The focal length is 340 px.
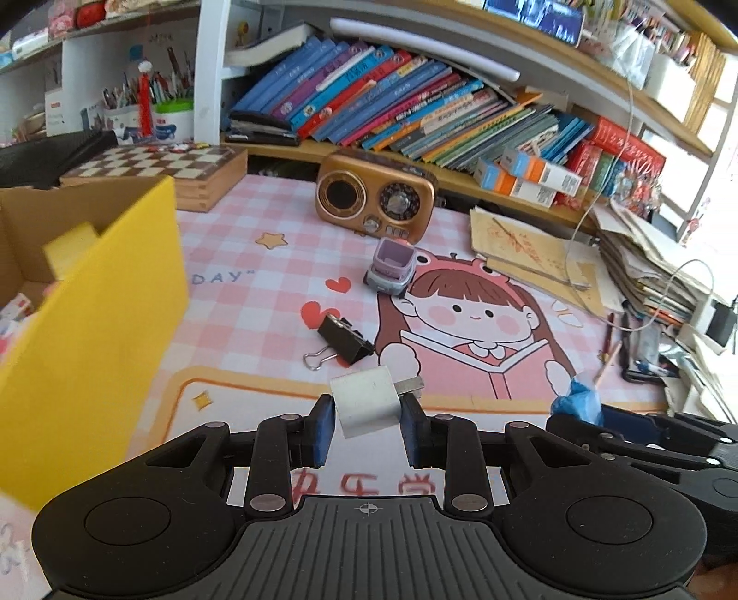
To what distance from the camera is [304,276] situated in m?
0.323

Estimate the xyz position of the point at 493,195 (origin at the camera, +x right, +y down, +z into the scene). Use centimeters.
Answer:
(20.1, -20.0, 51.2)

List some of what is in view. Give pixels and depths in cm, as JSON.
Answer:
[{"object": "pink desk mat", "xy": [258, 286], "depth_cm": 30.1}, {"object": "black binder clip", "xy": [343, 341], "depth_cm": 26.0}, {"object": "gold retro radio", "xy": [376, 198], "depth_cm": 36.4}, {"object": "purple toy truck", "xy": [392, 270], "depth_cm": 30.2}, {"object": "open yellow box", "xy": [92, 323], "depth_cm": 13.1}, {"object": "blue packet", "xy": [574, 401], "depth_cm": 17.4}]

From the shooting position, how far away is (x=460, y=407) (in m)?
0.248

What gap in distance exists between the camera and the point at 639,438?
150mm

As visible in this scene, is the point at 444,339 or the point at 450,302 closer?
the point at 444,339

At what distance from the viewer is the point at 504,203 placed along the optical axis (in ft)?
1.698

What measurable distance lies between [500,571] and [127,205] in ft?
0.907

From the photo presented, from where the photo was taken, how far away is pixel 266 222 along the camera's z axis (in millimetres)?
384

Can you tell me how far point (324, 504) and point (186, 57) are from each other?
849mm

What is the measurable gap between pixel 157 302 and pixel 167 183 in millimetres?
82

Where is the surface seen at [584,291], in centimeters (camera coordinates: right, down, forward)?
(29.6, -3.7, 41.0)

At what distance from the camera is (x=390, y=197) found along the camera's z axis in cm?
35.1

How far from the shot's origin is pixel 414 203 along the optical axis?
1.172 ft

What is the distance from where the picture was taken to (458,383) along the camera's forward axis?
0.265m

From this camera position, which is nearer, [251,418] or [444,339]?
[251,418]

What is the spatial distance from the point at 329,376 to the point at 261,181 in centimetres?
35.4
